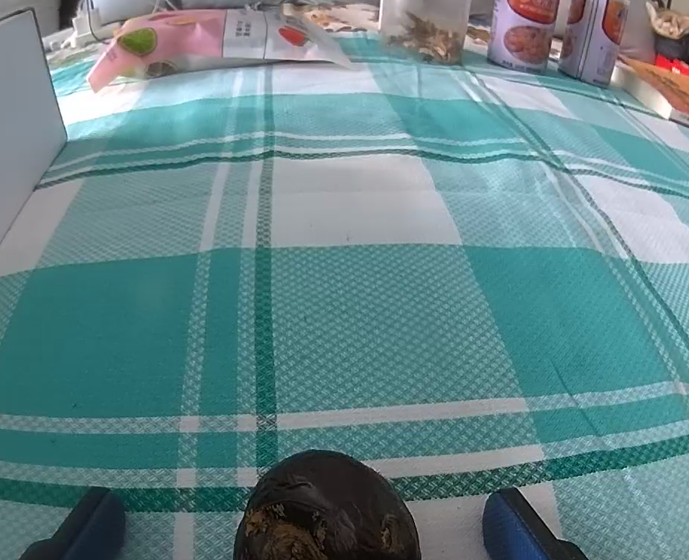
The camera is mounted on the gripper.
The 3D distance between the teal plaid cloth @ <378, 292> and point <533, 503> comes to 3 in.
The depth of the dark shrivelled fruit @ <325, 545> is 3 in.
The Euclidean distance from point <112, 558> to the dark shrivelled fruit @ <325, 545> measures 2 in.
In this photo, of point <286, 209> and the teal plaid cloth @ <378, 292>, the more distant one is point <286, 209>.
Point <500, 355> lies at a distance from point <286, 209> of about 4 in.
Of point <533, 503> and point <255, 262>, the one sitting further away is point <255, 262>.
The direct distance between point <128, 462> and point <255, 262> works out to 3 in.
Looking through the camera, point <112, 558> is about 3 in away.
